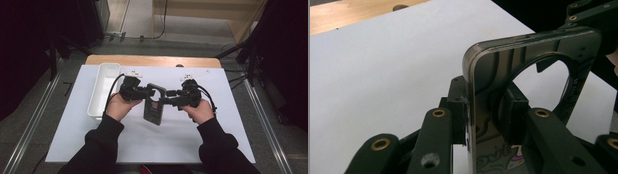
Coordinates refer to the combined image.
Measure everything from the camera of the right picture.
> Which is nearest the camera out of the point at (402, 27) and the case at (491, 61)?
the case at (491, 61)
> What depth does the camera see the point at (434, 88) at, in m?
~0.262m
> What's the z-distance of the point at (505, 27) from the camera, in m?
~0.422m
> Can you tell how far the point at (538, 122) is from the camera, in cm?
~6.4cm
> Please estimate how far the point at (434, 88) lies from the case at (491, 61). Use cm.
~21.2cm
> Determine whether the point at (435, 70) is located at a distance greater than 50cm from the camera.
no
